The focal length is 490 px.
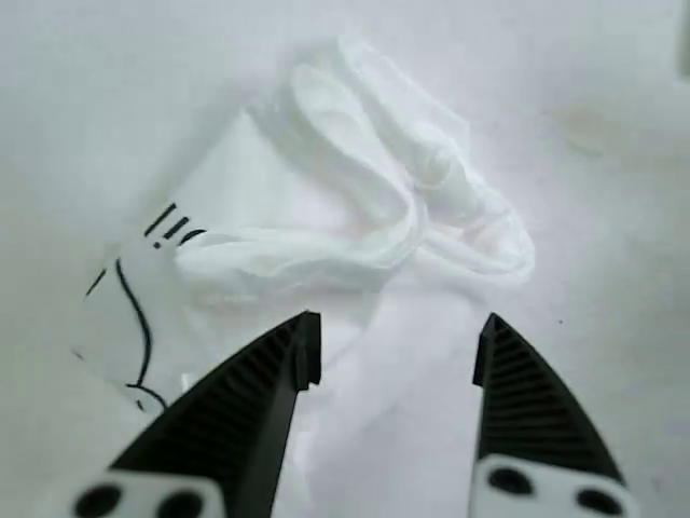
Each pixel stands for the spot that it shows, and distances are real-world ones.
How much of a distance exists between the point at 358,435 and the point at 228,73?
168 mm

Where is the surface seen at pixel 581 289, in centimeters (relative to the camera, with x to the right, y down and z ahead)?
(9.8, 1.3, 20.3)

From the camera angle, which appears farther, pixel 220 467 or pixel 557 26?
pixel 557 26

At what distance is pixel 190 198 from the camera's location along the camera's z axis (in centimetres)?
18.7

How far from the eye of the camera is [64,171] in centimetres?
20.1

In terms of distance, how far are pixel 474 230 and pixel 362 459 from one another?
123 millimetres

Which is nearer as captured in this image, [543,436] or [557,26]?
[543,436]

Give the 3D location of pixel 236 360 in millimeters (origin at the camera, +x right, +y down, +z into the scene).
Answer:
(-24, 23, 110)

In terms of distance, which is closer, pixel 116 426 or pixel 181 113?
pixel 181 113

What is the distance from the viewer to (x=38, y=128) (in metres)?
0.196

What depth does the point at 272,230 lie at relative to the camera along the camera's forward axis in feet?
0.601

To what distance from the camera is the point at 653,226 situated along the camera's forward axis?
193mm

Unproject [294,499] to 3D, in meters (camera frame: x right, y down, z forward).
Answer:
(-0.025, 0.120, 0.244)

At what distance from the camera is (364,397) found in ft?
0.736

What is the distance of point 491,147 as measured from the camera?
18.8 centimetres

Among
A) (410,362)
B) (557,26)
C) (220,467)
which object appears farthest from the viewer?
(410,362)

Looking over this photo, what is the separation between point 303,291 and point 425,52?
0.328ft

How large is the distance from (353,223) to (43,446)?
195mm

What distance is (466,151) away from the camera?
0.187 meters

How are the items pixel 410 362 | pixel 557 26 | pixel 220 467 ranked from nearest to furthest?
pixel 220 467 → pixel 557 26 → pixel 410 362

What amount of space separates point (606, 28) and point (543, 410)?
0.481 ft

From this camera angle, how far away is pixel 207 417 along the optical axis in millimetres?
93

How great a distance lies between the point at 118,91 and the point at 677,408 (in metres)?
0.271
